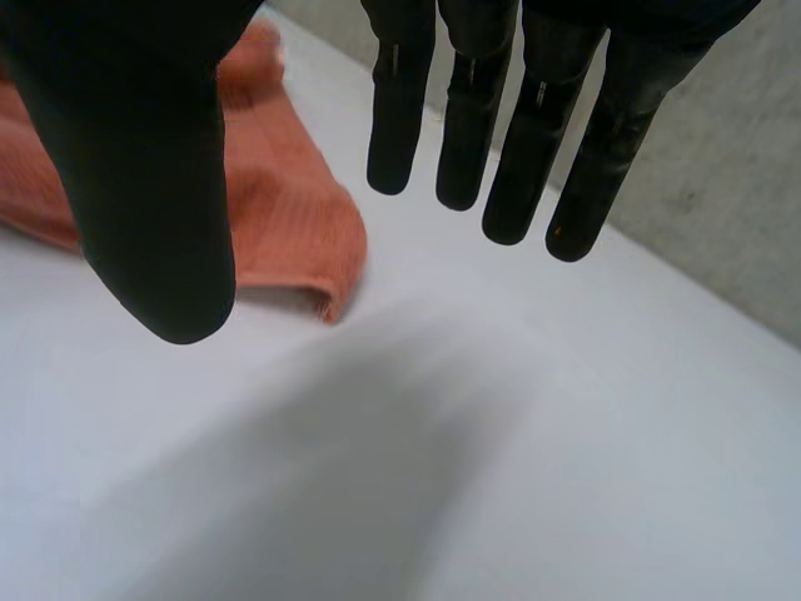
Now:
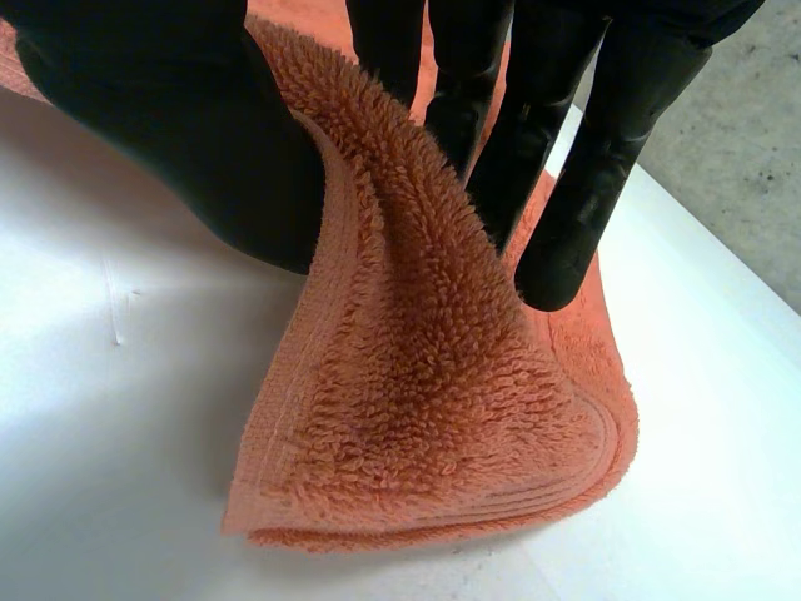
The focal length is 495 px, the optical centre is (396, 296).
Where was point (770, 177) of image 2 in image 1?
[691, 195]
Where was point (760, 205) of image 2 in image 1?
[688, 223]
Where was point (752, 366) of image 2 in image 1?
[708, 376]
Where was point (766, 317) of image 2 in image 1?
[715, 325]
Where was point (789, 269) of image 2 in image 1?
[727, 276]
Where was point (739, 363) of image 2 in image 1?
[694, 376]
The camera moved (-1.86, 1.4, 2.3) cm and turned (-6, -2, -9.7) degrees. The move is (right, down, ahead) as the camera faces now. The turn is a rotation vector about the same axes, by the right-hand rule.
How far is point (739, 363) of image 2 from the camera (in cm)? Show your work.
Match in image 1: (694, 376)
Lens distortion: small
Corrected for the turn = (694, 376) rotated by (6, 2, 9.7) degrees = (699, 375)
Disparity in x = 699 - 739 = -40 px
Pixels from centre = 699 - 396 = 303 px
Depth = (focal length × move right - pixels from centre × move ahead) / disparity = (495 × (-1.86) - 303 × 2.3) / (-40) = (-920.7 - 696.9) / (-40) = -1617.6 / (-40) = 40.4 cm
